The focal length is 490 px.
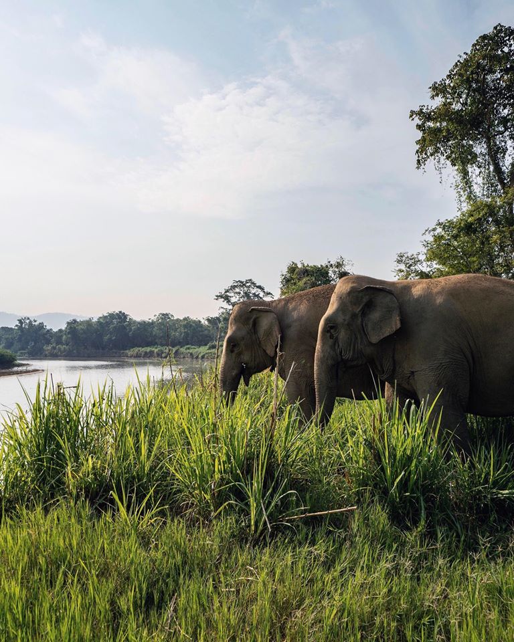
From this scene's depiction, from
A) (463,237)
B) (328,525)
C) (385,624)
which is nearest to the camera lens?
(385,624)

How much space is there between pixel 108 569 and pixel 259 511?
1036 millimetres

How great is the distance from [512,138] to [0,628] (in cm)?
2354

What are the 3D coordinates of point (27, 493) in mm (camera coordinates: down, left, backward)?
(1439, 1920, -4109)

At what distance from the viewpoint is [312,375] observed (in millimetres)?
6934

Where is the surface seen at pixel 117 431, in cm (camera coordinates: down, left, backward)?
(100, 127, -446)

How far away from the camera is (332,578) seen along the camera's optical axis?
9.25ft

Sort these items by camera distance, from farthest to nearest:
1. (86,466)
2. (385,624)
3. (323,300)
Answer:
(323,300) → (86,466) → (385,624)

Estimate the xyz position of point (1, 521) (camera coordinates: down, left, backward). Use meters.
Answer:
(1.54, 1.97, -3.79)

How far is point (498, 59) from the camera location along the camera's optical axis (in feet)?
66.3

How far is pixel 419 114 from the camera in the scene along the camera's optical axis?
866 inches

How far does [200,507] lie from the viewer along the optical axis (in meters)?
3.59

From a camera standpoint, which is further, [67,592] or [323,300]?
[323,300]

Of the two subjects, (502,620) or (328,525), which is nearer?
(502,620)

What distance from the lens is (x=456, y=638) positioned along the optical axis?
2328mm

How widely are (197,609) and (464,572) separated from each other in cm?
164

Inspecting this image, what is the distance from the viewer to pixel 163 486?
13.0 ft

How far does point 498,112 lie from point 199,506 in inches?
884

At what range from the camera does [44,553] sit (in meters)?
3.03

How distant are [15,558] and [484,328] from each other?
14.1 ft

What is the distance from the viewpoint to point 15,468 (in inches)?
163

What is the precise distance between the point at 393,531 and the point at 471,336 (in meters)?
2.30

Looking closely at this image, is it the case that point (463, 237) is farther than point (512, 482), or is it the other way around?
point (463, 237)
